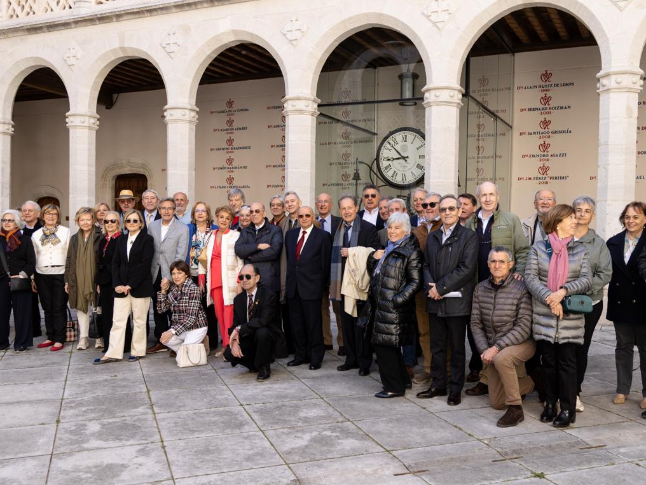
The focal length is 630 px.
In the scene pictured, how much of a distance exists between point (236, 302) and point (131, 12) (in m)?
7.42

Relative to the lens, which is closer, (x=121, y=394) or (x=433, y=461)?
(x=433, y=461)

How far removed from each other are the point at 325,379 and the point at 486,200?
2.11m

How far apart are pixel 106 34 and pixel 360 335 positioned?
28.1 feet

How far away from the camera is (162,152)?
1555 centimetres

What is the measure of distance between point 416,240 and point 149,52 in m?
7.87

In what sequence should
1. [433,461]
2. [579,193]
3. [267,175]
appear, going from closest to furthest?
[433,461], [579,193], [267,175]

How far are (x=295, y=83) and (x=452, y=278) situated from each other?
6.13m

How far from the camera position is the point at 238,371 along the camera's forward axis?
5993 millimetres

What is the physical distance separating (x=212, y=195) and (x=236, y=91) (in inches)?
98.6

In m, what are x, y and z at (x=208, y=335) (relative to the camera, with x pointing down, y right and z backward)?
(1.03, -1.27, -7.09)

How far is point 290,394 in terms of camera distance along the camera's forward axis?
516 centimetres

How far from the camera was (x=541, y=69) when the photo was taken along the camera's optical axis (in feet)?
37.6

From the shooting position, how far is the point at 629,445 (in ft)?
13.3

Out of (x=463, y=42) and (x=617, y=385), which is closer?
(x=617, y=385)

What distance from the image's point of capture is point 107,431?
4310mm

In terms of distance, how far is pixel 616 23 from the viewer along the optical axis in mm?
8158

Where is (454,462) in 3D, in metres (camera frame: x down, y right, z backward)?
(1.30, 0.78, -3.72)

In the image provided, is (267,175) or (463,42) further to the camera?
(267,175)

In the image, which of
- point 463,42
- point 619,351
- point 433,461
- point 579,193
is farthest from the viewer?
point 579,193

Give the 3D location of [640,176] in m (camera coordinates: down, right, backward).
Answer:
(-1.13, 5.43, -10.69)

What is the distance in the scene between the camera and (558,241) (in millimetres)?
4484

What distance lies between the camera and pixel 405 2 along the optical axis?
9366mm
